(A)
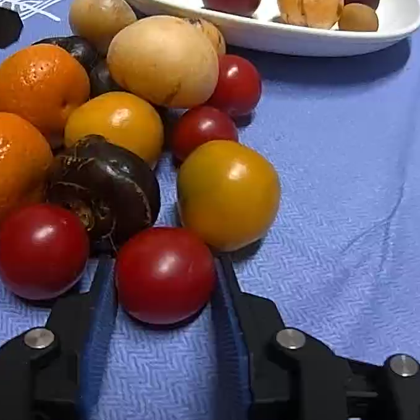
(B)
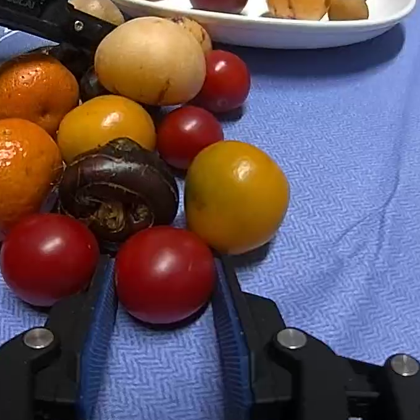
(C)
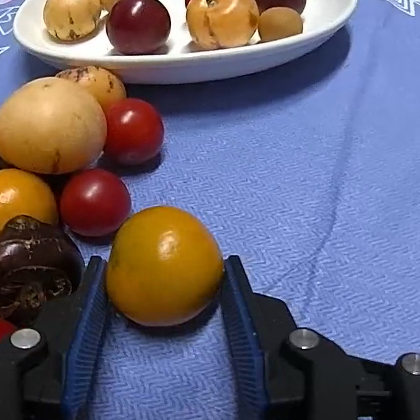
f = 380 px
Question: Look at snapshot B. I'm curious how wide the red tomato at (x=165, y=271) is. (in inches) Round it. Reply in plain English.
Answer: To grasp the red tomato at (x=165, y=271), the gripper must open about 1 inch.

